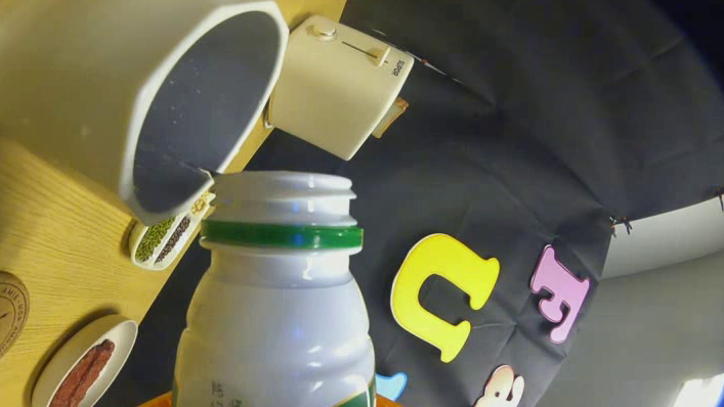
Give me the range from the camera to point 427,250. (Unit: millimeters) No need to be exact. 746 mm
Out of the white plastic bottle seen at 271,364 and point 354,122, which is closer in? the white plastic bottle seen at 271,364
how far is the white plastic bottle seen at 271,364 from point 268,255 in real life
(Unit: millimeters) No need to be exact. 27 mm
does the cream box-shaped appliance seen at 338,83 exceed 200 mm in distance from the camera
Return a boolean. true
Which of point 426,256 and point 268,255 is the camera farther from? point 426,256
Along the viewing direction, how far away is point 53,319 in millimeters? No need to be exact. 159 mm
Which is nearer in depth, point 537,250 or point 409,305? point 409,305
